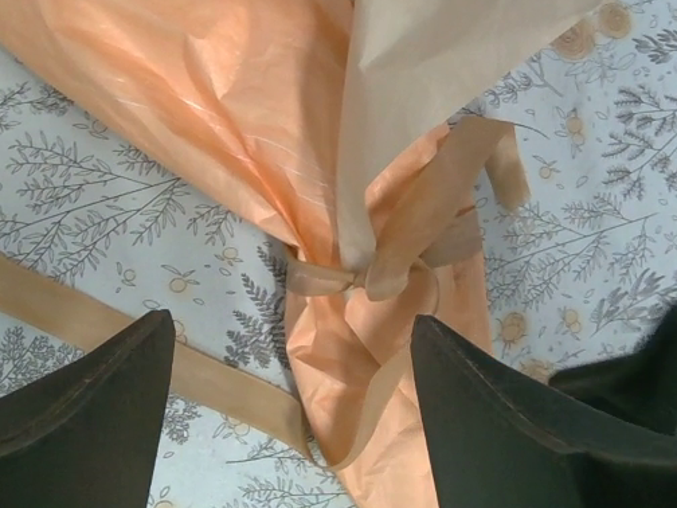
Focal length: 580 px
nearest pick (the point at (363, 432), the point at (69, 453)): The point at (69, 453)
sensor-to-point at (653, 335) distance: 7 inches
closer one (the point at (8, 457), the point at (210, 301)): The point at (8, 457)
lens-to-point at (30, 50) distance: 10 inches
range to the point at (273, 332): 13 inches
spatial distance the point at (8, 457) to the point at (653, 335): 7 inches
